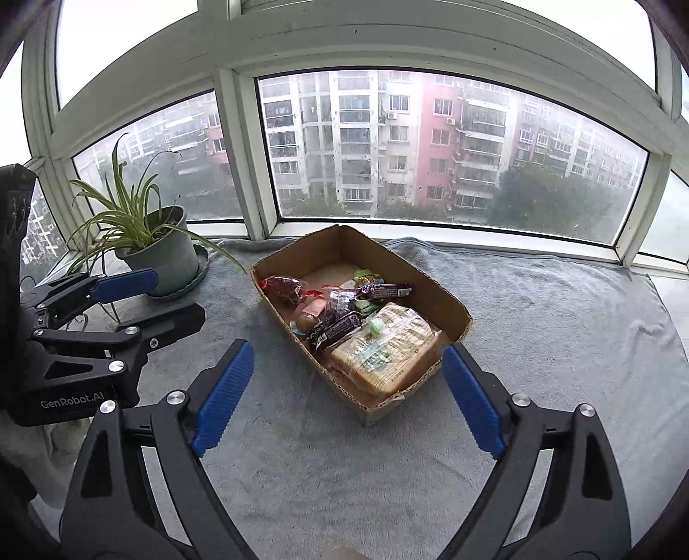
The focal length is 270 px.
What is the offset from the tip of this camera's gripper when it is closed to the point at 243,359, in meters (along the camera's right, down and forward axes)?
(-0.043, -0.001, -0.031)

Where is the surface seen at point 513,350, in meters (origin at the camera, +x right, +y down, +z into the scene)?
(0.227, 0.105, 0.296)

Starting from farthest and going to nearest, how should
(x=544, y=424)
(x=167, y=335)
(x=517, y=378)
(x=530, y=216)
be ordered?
1. (x=530, y=216)
2. (x=517, y=378)
3. (x=167, y=335)
4. (x=544, y=424)

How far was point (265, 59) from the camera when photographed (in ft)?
0.87

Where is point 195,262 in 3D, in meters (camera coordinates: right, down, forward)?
(-0.275, -0.018, 0.429)

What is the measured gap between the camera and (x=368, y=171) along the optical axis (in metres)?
0.43

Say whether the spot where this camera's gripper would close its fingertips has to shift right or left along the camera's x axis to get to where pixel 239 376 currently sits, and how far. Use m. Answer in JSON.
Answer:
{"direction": "left", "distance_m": 0.043}

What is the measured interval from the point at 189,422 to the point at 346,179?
17.31 inches

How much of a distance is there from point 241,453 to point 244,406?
0.06m

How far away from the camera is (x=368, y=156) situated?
0.41m

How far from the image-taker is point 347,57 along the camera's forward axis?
10.64 inches

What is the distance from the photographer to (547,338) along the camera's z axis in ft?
0.98

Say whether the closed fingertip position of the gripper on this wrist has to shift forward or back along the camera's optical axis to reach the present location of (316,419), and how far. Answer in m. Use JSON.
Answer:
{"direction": "forward", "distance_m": 0.126}

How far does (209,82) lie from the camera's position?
0.30m

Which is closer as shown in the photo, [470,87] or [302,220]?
[470,87]

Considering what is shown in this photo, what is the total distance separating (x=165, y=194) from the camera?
1.610 ft

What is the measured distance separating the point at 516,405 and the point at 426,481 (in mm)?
211

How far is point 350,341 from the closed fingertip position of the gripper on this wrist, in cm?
15.9

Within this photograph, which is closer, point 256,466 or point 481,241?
point 256,466

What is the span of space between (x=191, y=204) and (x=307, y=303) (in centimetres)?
37.9

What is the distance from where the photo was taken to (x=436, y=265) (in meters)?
0.43

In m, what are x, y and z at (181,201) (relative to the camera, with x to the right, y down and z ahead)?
(-0.372, -0.160, 0.503)

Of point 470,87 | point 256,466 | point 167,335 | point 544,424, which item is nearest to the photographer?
point 544,424

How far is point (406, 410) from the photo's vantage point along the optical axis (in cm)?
25.7

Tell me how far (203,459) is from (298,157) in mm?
468

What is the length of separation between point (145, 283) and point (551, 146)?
0.59m

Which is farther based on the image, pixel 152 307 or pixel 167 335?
pixel 152 307
